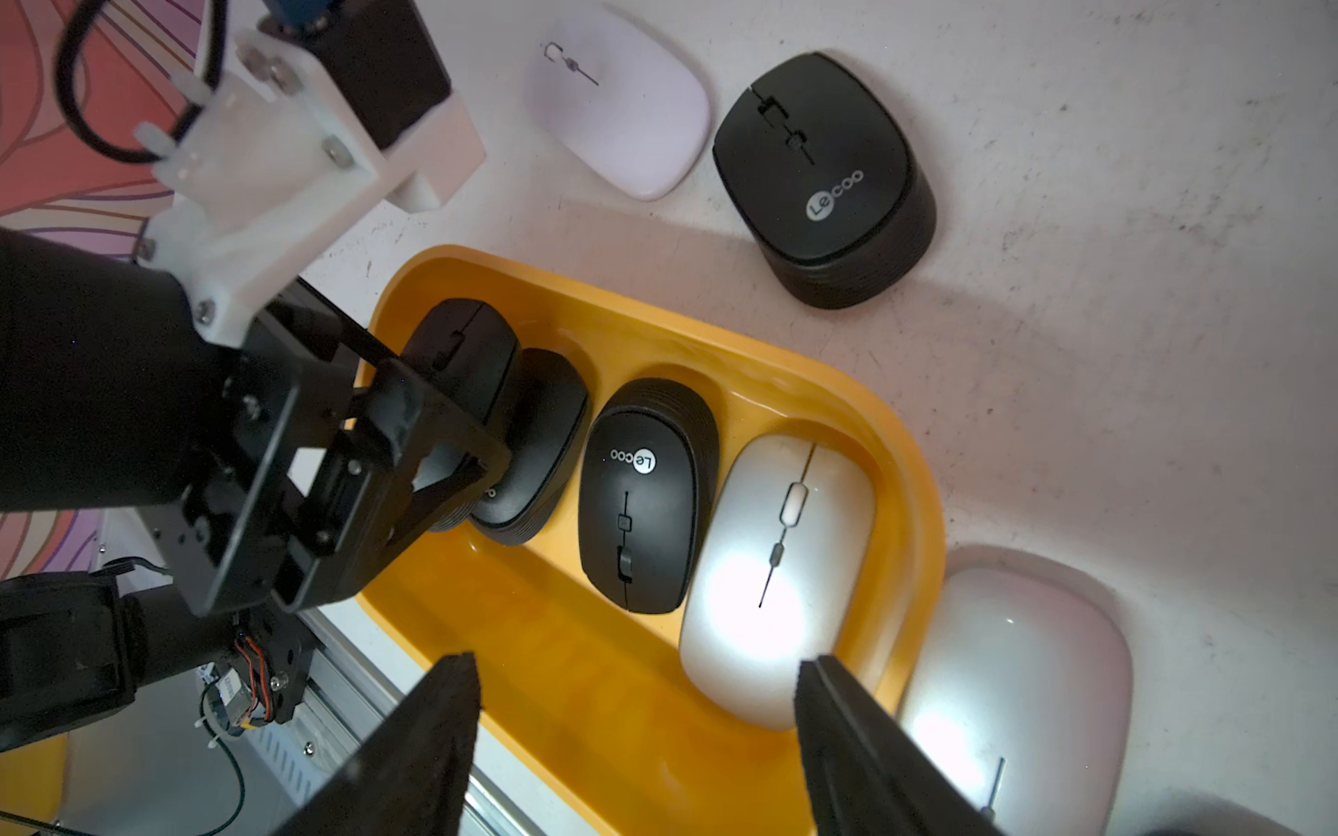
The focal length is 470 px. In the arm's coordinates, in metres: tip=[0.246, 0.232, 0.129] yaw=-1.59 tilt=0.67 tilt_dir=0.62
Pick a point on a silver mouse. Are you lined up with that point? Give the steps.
Silver mouse: pixel (782, 580)
Where the gripper would land if it went straight down: (756, 573)
Error right in the image ≈ 0.009 m
Error up in the image ≈ -0.002 m
Image right, in the arm's axes = (cos(yaw), sin(yaw)) = (cos(-1.59), sin(-1.59)) = (-0.019, -1.000)
Image up, in the arm's axes = (-sin(yaw), cos(yaw)) = (1.000, -0.019)
Move = error right · image right + error up · image up = 0.009 · (-0.019, -1.000) + (-0.002) · (1.000, -0.019) = (-0.002, -0.009) m
Goal = tip + move = (0.246, 0.232) + (-0.002, -0.009) = (0.244, 0.223) m
Distance to move = √((-0.002)² + (-0.009)²) = 0.009 m
Lined up (within 0.02 m)? 0.009 < 0.02, so yes
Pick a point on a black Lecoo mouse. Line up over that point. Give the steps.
Black Lecoo mouse: pixel (637, 499)
Where the gripper would land if it went straight down: (756, 573)
Error right in the image ≈ -0.050 m
Error up in the image ≈ 0.024 m
Image right, in the arm's axes = (cos(yaw), sin(yaw)) = (cos(-1.59), sin(-1.59)) = (-0.019, -1.000)
Image up, in the arm's axes = (-sin(yaw), cos(yaw)) = (1.000, -0.019)
Move = error right · image right + error up · image up = -0.050 · (-0.019, -1.000) + 0.024 · (1.000, -0.019) = (0.025, 0.050) m
Goal = tip + move = (0.246, 0.232) + (0.025, 0.050) = (0.271, 0.282) m
Distance to move = √(0.025² + 0.050²) = 0.056 m
Lined up before the move (within 0.02 m)? 0.056 ≥ 0.02, so no
